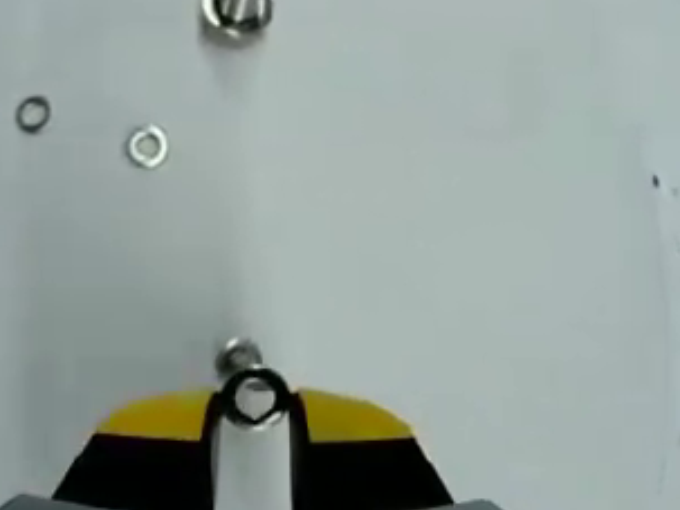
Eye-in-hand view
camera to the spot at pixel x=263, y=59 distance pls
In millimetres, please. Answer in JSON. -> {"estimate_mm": 220}
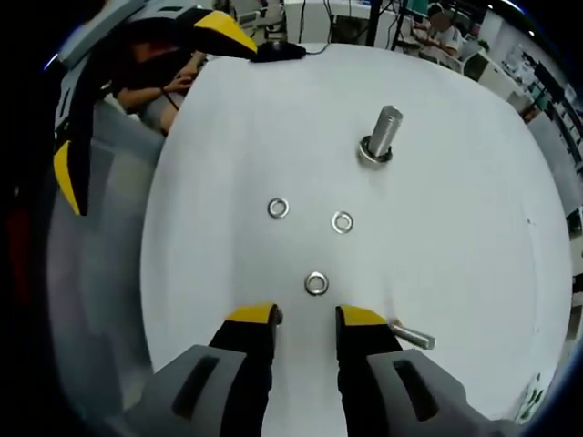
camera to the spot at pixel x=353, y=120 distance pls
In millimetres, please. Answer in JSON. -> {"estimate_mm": 202}
